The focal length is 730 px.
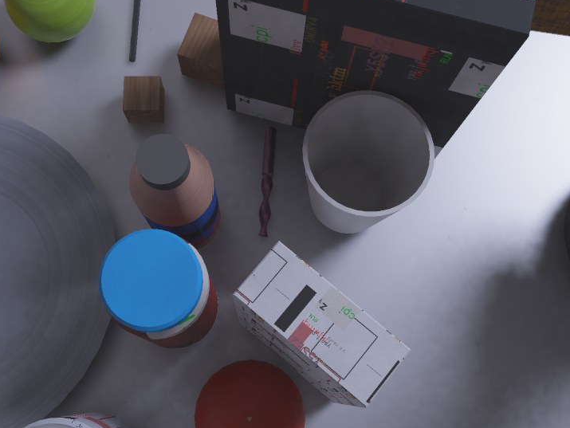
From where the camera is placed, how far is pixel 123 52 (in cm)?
58.2

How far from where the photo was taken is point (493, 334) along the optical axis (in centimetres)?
53.9

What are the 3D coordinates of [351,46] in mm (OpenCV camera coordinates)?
(39, -98, 424)

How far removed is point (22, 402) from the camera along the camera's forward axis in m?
0.500

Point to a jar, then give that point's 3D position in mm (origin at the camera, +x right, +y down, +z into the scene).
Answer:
[159,288], at (-69, 41, 397)

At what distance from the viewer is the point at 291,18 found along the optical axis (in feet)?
1.347

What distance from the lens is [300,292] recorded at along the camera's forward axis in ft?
1.232

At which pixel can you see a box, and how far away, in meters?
(317,329), 0.371 meters

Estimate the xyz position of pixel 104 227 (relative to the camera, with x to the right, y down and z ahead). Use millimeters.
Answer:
(-131, 10, 527)

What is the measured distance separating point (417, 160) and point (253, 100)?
0.136 metres

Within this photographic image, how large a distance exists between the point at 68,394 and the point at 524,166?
0.384m

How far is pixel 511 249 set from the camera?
0.555 m

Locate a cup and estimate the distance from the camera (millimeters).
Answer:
(365, 159), 550 millimeters

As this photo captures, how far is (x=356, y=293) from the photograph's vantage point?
0.543 metres

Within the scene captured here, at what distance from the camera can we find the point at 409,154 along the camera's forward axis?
0.491 metres

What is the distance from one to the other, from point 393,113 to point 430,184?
4.20 inches

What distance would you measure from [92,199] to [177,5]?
180 mm

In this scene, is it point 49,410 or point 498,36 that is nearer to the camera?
point 498,36
